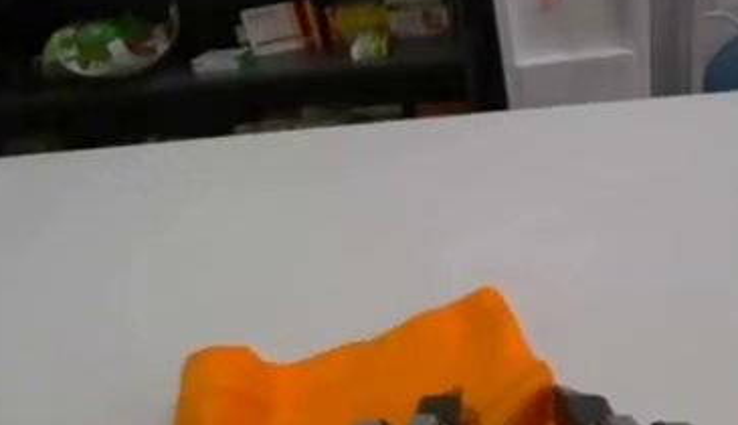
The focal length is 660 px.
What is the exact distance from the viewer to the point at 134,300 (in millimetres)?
346

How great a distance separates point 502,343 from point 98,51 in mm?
1745

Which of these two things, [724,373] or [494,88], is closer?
[724,373]

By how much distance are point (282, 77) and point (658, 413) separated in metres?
1.507

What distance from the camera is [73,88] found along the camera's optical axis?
185.8 centimetres

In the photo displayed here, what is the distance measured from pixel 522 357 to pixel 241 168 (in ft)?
0.845

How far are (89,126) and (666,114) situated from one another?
2053 millimetres

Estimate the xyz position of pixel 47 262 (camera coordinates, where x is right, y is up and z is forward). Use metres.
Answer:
(-0.177, -0.029, 0.402)

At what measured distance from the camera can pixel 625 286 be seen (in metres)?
0.256

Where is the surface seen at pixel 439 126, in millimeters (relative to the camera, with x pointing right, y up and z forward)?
(46, 54, 421)

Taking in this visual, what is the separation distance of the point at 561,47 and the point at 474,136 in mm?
1033

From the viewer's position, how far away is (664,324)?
0.767 feet

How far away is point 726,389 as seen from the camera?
0.663ft

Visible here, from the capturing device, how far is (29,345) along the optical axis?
1.110ft

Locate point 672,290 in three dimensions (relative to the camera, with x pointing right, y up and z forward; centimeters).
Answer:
(12.0, -3.1, 24.6)

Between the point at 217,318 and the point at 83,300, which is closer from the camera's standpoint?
the point at 217,318

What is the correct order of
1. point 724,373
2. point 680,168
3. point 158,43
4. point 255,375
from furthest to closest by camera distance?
point 158,43
point 680,168
point 255,375
point 724,373

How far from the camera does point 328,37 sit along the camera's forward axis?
174.0cm

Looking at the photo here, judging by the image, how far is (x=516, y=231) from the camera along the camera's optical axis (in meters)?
0.307

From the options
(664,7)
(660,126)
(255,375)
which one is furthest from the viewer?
(664,7)

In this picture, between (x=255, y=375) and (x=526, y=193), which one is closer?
(x=255, y=375)

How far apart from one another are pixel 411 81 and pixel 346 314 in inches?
59.70

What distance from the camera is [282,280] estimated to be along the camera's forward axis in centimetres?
32.6
